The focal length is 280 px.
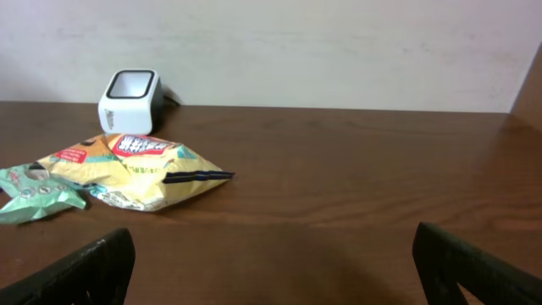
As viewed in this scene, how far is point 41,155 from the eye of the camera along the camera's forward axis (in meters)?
0.44

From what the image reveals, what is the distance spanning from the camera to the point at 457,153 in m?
0.46

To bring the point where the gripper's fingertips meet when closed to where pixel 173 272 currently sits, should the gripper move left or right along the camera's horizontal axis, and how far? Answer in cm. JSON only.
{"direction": "left", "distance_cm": 9.3}

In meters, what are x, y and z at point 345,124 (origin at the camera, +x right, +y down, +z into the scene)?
(0.153, -0.055, 0.550)

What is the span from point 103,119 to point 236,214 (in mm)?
309

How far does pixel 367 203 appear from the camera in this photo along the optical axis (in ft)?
1.16

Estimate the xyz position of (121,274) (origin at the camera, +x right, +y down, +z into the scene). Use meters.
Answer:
(-0.046, 0.039, 0.085)

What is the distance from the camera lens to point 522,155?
460 mm

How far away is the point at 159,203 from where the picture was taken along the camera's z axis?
12.40 inches

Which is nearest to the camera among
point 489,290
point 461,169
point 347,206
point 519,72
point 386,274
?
point 489,290

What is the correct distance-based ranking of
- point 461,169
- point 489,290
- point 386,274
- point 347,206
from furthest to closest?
point 461,169
point 347,206
point 386,274
point 489,290

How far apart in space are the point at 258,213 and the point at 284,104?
0.33 metres

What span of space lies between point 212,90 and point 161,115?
12.0 cm

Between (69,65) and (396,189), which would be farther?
(69,65)

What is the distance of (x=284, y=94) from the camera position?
23.62 inches

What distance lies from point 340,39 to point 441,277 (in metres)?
0.53

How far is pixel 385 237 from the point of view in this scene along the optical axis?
1.006 ft

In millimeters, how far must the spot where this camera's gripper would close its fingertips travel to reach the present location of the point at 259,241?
215

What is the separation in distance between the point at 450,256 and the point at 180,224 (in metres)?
0.29

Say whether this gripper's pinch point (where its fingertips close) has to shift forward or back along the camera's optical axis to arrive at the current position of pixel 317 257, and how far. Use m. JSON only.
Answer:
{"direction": "forward", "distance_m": 0.189}

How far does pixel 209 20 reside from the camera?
52.5 centimetres

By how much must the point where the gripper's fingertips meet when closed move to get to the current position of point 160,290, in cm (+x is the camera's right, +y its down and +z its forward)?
(-9.9, 9.3, 15.6)

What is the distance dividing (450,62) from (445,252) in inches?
24.20

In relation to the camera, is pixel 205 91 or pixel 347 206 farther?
pixel 205 91

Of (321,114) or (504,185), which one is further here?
(321,114)

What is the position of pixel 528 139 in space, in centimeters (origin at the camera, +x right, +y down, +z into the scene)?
(48.6, -2.3, 51.0)

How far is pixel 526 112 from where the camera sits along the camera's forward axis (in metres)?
0.57
